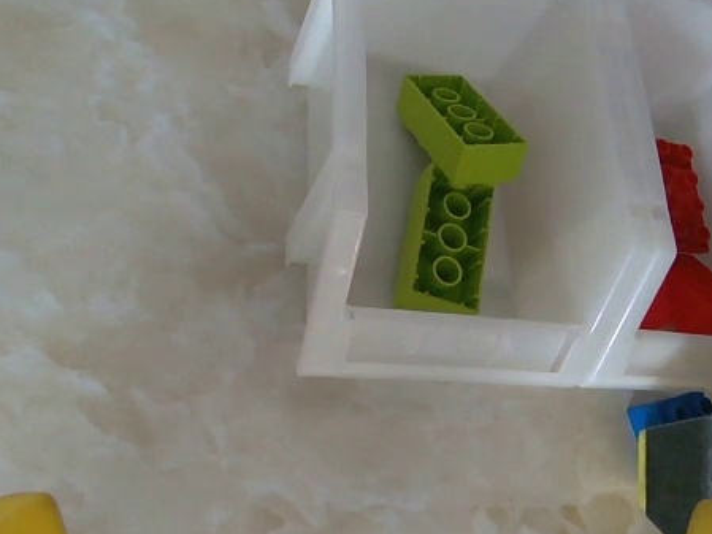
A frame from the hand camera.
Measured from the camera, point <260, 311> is 10 inches away.
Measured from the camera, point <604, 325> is 9 inches away.
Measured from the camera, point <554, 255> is 11 inches away.
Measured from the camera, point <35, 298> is 9 inches away.
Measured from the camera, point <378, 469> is 10 inches away.
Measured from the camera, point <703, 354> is 10 inches away.
